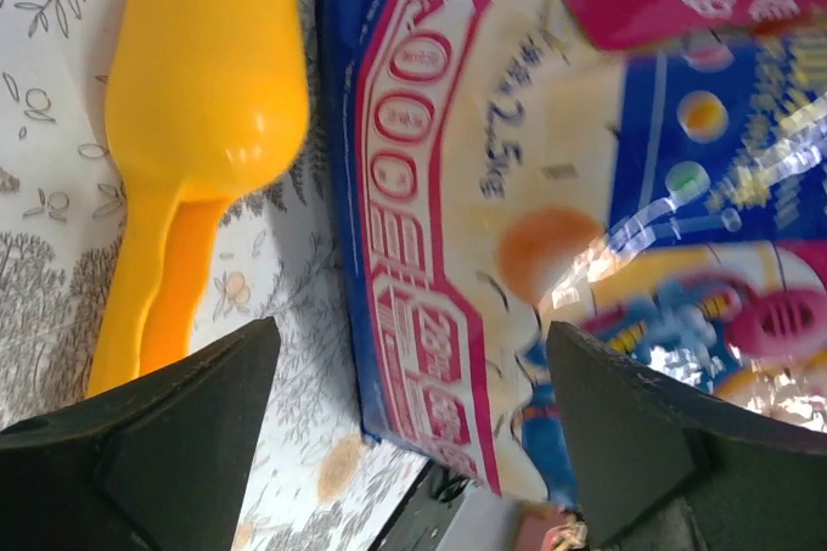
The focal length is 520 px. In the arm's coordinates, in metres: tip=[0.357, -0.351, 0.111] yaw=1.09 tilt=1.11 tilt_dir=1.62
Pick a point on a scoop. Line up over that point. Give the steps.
Scoop: at (208, 71)
Going straight down, the gripper lands at: (182, 261)
Offset right in the picture ≈ -0.004 m
Offset up in the picture ≈ 0.068 m
Picture right, in the arm's axes = (cos(yaw), sin(yaw)) = (cos(1.09), sin(1.09)) = (0.462, 0.887)
Picture up, in the arm's axes = (-sin(yaw), cos(yaw)) = (-0.887, 0.462)
Move = offset right · picture right + offset up · picture up = -0.004 · (0.462, 0.887) + 0.068 · (-0.887, 0.462) = (-0.062, 0.028) m
Target = tip + move = (0.357, -0.351) + (-0.062, 0.028) = (0.295, -0.323) m
Distance to move = √((-0.062)² + 0.028²) = 0.068 m
Lined up already (within 0.02 m)? 0.068 ≥ 0.02, so no
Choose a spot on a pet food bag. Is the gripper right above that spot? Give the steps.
Pet food bag: at (670, 198)
Going straight down, the gripper lands at: (182, 261)
Offset right in the picture ≈ 0.072 m
Offset up in the picture ≈ 0.029 m
Picture right, in the arm's axes = (cos(yaw), sin(yaw)) = (cos(1.09), sin(1.09)) = (0.462, 0.887)
Picture up, in the arm's axes = (-sin(yaw), cos(yaw)) = (-0.887, 0.462)
Move = offset right · picture right + offset up · picture up = 0.072 · (0.462, 0.887) + 0.029 · (-0.887, 0.462) = (0.008, 0.077) m
Target = tip + move = (0.357, -0.351) + (0.008, 0.077) = (0.365, -0.274) m
Distance to move = √(0.008² + 0.077²) = 0.077 m
Lined up (within 0.02 m)? 0.077 ≥ 0.02, so no
